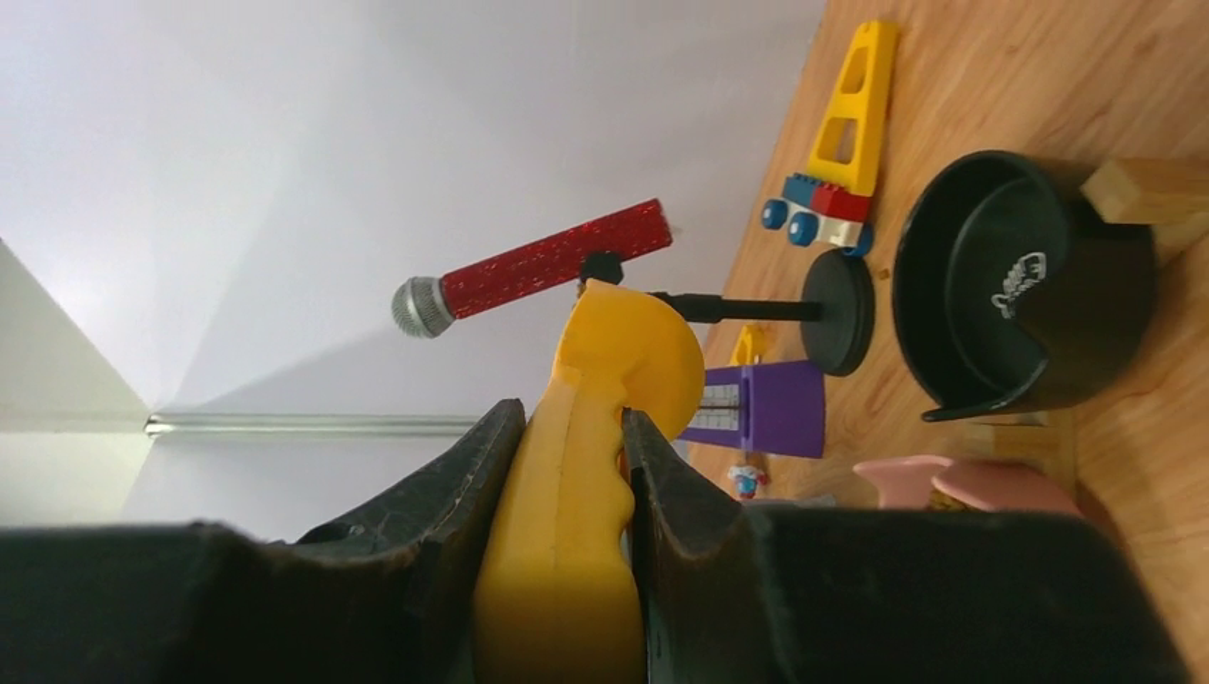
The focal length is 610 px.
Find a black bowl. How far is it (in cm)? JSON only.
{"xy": [1021, 305], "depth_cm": 23.3}
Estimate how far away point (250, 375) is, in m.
0.994
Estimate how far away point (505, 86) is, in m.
0.626
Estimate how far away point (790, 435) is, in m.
0.559
